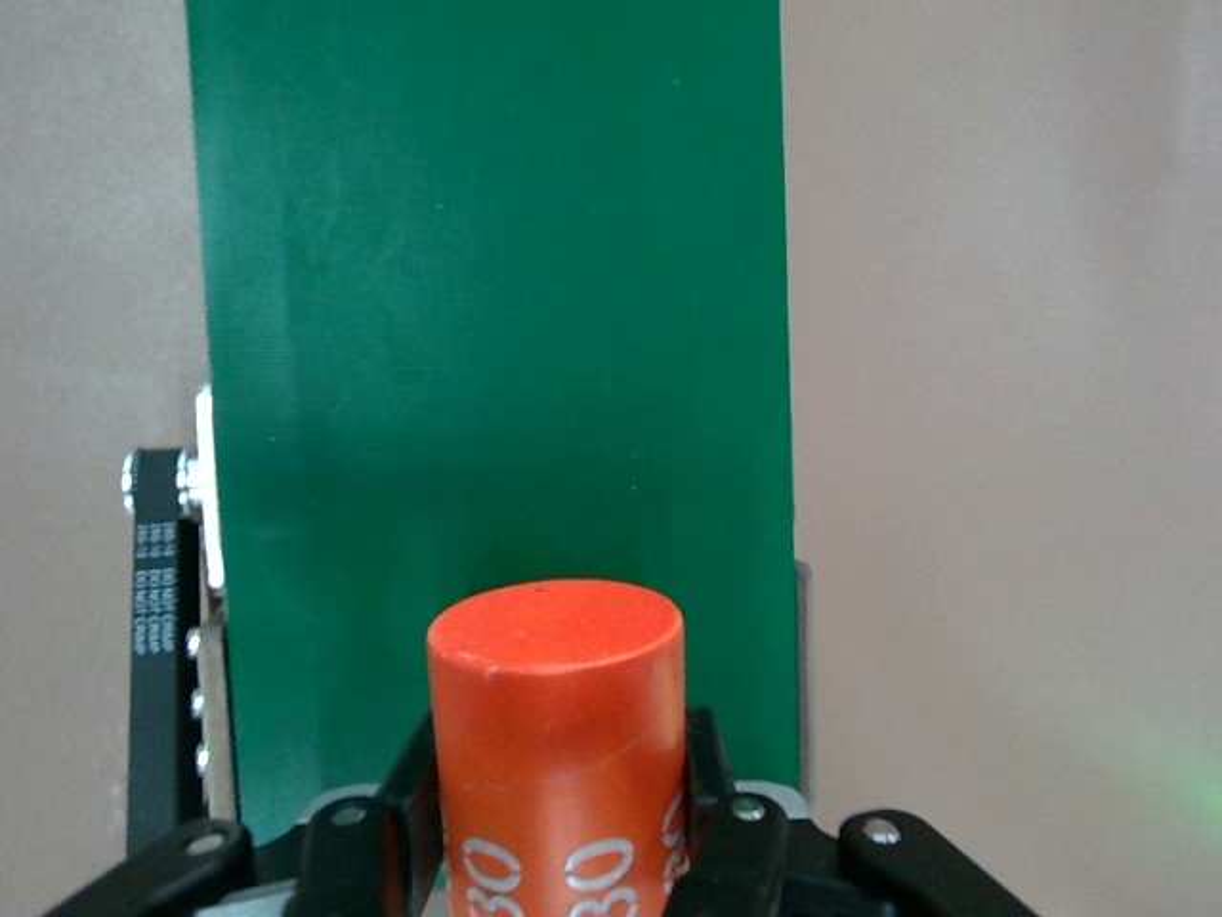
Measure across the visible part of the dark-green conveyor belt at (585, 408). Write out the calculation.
Physical size ≈ 14.7 cm
Edges: (217, 420), (791, 402)
Apparent size = √((791 - 217)² + (420 - 402)²) = 574 px
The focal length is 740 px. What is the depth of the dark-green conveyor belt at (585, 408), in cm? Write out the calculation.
Depth = focal length × physical size / apparent size = 740 × 14.7 / 574 = 19.0 cm
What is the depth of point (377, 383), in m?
0.179
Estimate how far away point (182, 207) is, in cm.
22.8
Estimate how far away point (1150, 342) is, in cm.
34.5
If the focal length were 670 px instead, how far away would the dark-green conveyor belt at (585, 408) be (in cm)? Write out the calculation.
Depth = focal length × physical size / apparent size = 670 × 14.7 / 574 = 17.2 cm
